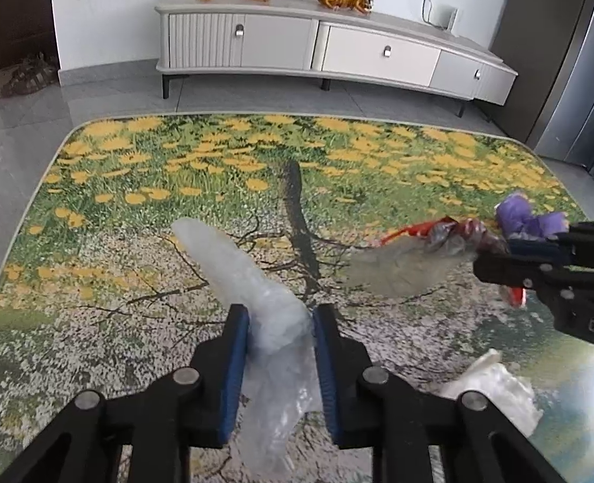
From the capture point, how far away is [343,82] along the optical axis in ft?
5.064

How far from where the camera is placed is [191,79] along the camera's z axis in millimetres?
1339

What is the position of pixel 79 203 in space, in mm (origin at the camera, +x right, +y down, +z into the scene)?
(-157, -26, 201)

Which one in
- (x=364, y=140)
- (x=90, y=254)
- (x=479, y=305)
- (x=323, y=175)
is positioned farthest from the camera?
(x=364, y=140)

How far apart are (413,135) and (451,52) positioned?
132.6cm

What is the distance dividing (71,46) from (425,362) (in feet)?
5.878

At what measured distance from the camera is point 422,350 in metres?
0.171

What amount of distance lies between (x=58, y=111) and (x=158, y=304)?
144.7 cm

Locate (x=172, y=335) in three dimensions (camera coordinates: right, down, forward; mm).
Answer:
(-63, 49, 156)

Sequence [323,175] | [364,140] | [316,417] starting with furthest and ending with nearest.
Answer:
[364,140]
[323,175]
[316,417]

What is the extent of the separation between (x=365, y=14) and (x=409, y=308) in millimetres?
1459

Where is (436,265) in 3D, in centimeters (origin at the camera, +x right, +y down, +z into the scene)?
(8.8, 1.6, 19.4)

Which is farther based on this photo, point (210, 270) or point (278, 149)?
point (278, 149)

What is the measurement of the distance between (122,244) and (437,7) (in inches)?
73.89

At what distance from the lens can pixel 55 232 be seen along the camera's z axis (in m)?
0.181

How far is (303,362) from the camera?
120 millimetres

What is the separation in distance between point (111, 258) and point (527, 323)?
0.933ft

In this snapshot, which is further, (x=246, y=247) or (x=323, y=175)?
(x=323, y=175)

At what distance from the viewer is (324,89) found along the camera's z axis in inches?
56.98

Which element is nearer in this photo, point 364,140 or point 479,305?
point 479,305

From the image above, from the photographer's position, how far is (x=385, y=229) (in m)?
0.231

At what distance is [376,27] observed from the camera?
1122 millimetres

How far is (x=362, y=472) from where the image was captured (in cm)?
12.4
